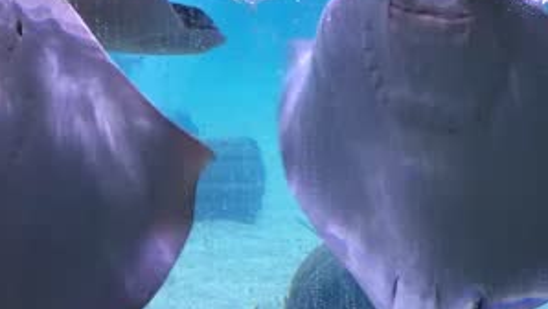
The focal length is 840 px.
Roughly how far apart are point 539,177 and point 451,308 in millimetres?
490

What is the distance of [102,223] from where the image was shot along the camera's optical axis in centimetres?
253

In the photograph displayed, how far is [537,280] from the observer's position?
2.52 m

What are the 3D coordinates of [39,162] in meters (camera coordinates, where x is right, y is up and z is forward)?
(-0.70, -0.03, 2.57)

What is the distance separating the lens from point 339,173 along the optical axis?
8.92 feet

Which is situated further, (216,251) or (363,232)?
(216,251)

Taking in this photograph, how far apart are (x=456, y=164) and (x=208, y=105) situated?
218 ft

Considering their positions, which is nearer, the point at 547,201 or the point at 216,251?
the point at 547,201

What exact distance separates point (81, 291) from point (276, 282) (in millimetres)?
10315

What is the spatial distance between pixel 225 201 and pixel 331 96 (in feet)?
45.2

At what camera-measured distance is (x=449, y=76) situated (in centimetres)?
247

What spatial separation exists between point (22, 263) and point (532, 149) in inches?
63.3

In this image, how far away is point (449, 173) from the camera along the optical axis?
2575 mm

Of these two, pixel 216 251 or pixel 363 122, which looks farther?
pixel 216 251

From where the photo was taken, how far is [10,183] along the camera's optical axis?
2.60 m

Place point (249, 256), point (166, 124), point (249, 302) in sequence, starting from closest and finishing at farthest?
1. point (166, 124)
2. point (249, 302)
3. point (249, 256)

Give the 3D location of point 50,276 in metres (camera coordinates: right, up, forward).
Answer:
(-0.68, -0.38, 2.61)

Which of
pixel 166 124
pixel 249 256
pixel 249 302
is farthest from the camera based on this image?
pixel 249 256

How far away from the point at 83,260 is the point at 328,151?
2.73 feet

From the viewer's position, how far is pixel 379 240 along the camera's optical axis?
2.66 m

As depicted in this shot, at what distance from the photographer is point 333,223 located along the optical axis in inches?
107

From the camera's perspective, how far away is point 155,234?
249 centimetres

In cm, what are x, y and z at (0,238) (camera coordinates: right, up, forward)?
(-83, -26, 264)
